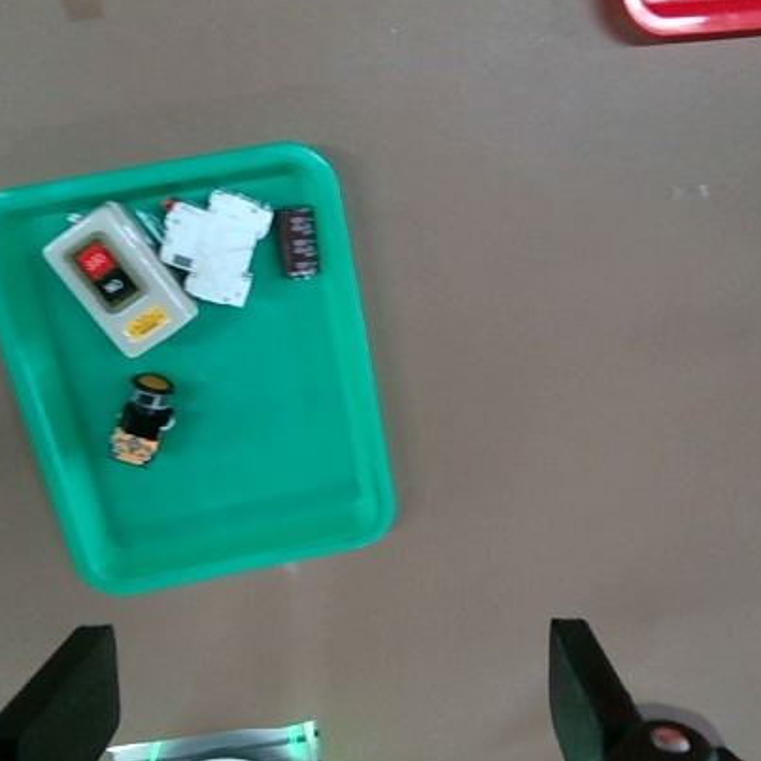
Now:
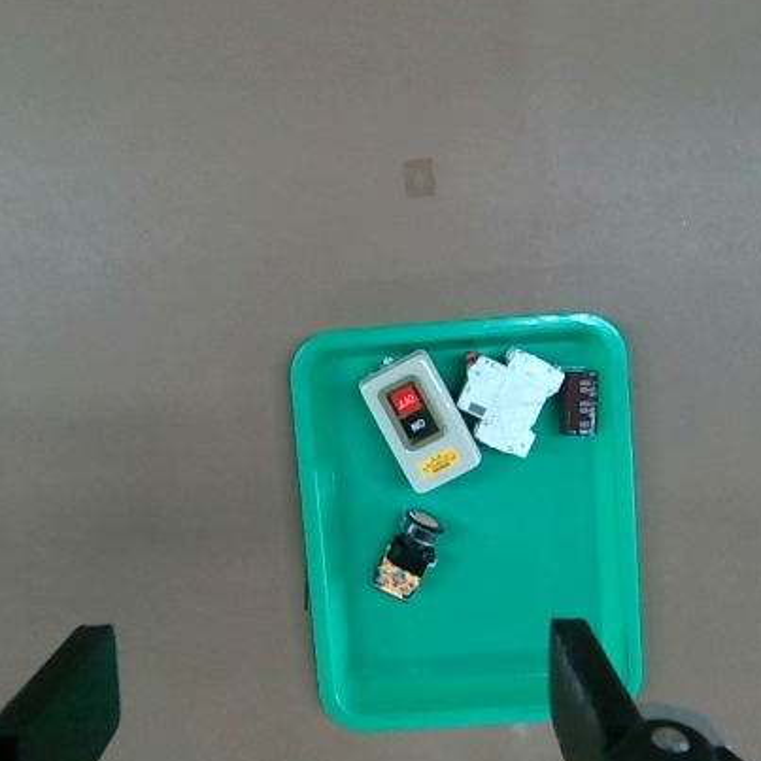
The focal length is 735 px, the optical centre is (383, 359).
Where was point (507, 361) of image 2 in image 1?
[208, 205]
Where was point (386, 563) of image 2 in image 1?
[118, 432]
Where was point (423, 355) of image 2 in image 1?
[112, 208]
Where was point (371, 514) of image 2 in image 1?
[99, 383]
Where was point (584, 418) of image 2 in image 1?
[300, 258]
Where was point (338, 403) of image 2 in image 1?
[38, 269]
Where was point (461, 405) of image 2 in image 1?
[165, 258]
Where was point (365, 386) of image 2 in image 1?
[49, 249]
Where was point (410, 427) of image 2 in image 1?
[106, 289]
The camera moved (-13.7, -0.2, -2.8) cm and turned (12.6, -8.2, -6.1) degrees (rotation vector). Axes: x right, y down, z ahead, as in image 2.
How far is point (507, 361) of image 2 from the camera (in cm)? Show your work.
Same point in image 1: (208, 205)
Lens distortion: small
Without the rotation = (208, 205) rotated by (-12.6, 8.2, 6.1) degrees = (327, 359)
Disparity in x = 327 - 507 = -180 px
Pixels from centre = 327 - 383 = -56 px
Depth = (focal length * move right - pixels from centre * move ahead) / disparity = (735 * (-13.7) - (-56) * (-2.8)) / (-180) = (-10069.5 - 156.8) / (-180) = -10226.3 / (-180) = 56.8 cm
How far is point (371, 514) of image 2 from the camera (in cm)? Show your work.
Same point in image 1: (99, 383)
Lens distortion: small
Without the rotation = (99, 383) rotated by (-12.6, 8.2, 6.1) degrees = (199, 519)
Disparity in x = 199 - 371 = -172 px
Pixels from centre = 199 - 383 = -184 px
Depth = (focal length * move right - pixels from centre * move ahead) / disparity = (735 * (-13.7) - (-184) * (-2.8)) / (-172) = (-10069.5 - 515.2) / (-172) = -10584.7 / (-172) = 61.5 cm
